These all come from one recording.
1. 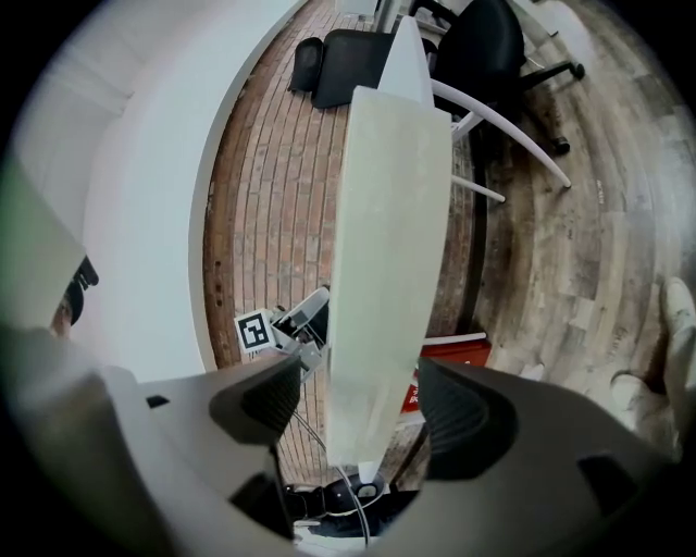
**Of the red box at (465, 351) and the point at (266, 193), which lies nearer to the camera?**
The point at (266, 193) is closer.

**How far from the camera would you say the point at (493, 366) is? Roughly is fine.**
The camera is 74 centimetres from the point at (493, 366).

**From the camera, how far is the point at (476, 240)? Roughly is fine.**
Close to 81 centimetres.

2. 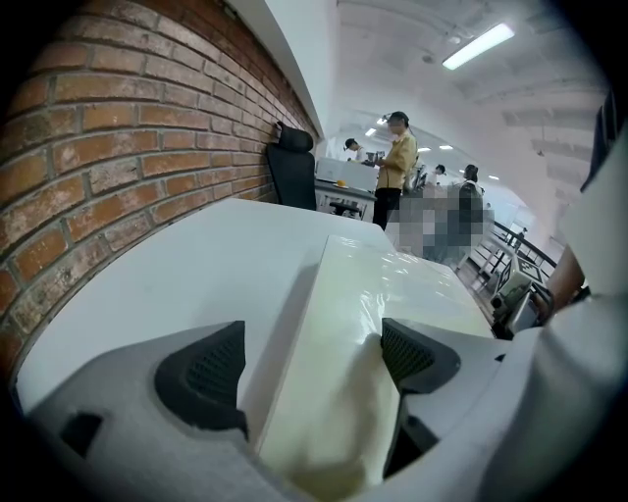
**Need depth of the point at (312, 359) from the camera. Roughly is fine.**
7 centimetres or so.

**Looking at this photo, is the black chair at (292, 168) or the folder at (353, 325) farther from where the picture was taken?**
The black chair is deeper.

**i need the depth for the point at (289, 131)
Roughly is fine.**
Somewhere near 74 centimetres.

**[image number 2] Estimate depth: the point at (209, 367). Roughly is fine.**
About 5 centimetres.

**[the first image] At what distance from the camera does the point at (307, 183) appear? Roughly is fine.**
About 64 centimetres from the camera.

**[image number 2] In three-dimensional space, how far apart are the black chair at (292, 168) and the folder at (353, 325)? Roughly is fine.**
That's roughly 98 centimetres.

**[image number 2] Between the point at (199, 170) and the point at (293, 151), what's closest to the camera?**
Pretty sure it's the point at (199, 170).

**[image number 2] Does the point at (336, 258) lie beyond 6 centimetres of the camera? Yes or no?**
Yes.

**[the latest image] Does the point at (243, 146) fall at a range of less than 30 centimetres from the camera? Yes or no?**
No.

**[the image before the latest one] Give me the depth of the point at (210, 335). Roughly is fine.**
Close to 69 centimetres.

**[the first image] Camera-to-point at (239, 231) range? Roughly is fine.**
Estimated at 64 centimetres.

